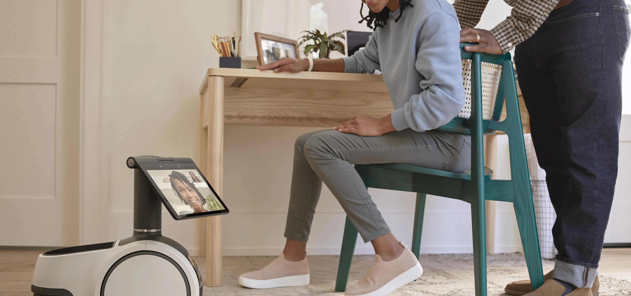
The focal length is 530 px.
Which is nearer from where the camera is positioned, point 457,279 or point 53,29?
point 457,279

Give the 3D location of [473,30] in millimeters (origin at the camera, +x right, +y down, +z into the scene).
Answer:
(394, -295, 1351)

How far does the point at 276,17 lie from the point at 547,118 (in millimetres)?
1133

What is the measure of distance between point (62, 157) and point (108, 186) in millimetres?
256

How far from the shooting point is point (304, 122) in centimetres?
208

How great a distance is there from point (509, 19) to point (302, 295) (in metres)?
0.92

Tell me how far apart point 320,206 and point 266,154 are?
32 centimetres

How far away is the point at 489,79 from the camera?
1.37 m

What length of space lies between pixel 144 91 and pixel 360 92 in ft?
2.85

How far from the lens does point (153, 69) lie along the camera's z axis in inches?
84.3

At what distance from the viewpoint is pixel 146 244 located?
3.47 feet

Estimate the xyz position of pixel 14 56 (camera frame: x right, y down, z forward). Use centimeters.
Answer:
(-125, -38, 217)

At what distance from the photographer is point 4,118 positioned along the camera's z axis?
7.11 feet

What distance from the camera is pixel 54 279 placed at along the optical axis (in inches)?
41.2

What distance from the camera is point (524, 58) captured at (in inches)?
62.0

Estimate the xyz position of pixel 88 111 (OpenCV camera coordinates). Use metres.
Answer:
(-0.90, -0.14, 2.09)

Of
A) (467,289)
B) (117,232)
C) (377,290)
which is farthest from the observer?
(117,232)

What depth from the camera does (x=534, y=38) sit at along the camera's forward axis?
4.89 ft

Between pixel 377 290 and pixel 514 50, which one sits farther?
pixel 514 50

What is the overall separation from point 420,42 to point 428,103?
18 cm

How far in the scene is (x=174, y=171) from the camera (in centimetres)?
113

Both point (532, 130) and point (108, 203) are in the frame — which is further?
point (108, 203)

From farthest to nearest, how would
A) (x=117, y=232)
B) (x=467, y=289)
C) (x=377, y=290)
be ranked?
(x=117, y=232) > (x=467, y=289) > (x=377, y=290)
